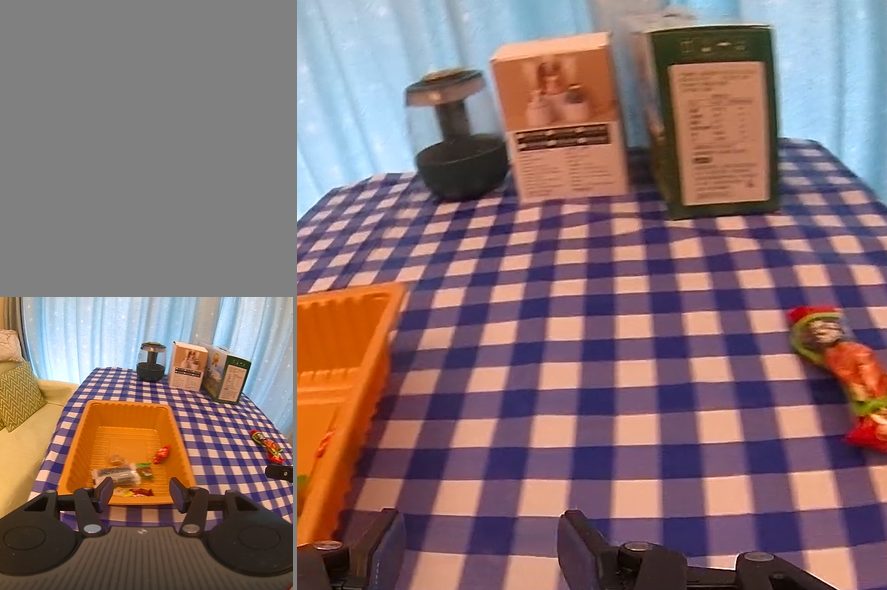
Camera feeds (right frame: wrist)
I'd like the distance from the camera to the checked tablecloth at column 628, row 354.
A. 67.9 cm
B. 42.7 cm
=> B
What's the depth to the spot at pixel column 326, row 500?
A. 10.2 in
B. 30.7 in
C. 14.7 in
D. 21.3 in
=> A
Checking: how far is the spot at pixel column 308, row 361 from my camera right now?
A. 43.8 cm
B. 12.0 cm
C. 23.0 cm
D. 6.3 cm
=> A
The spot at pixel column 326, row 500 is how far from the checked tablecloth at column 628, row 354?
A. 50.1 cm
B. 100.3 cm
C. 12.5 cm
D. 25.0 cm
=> D
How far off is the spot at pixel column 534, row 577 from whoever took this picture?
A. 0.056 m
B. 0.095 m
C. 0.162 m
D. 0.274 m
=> D
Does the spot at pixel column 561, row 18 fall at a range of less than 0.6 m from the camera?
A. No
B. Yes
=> A
